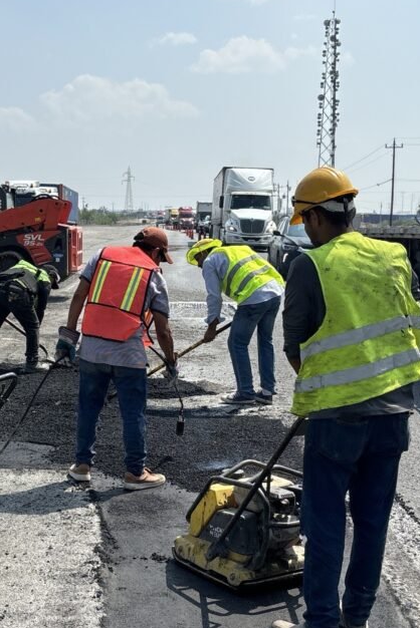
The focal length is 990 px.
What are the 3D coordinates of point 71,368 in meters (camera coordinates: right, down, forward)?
(-1.57, 0.62, 11.11)

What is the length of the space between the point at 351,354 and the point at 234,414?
16.8 feet

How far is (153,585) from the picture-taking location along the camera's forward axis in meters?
4.81

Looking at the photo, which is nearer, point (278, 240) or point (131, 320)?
point (131, 320)

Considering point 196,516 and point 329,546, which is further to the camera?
point 196,516

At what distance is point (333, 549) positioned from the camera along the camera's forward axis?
4.02 m

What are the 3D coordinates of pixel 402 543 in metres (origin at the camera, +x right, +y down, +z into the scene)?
(1.10, 1.31, 5.61)

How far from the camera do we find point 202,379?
11.0 metres

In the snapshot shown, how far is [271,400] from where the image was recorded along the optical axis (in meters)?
9.65

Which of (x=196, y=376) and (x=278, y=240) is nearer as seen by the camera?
(x=196, y=376)

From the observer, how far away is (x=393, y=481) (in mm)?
4113

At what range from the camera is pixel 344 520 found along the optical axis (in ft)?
13.2

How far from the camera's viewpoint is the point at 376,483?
13.4 ft

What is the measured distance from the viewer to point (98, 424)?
842 centimetres

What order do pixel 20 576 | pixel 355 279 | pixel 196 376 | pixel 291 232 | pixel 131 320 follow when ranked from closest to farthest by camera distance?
1. pixel 355 279
2. pixel 20 576
3. pixel 131 320
4. pixel 196 376
5. pixel 291 232

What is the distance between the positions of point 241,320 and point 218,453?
2.37 meters

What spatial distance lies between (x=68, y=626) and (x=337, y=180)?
2.25 m

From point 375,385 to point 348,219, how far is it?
72 centimetres

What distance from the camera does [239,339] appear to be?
9.58 metres

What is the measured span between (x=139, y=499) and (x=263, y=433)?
6.86 feet

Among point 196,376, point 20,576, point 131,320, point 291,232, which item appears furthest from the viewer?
point 291,232

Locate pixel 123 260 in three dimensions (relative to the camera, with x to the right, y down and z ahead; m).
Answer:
(-0.57, -0.35, 6.53)

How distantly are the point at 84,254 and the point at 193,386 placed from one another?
3276 centimetres
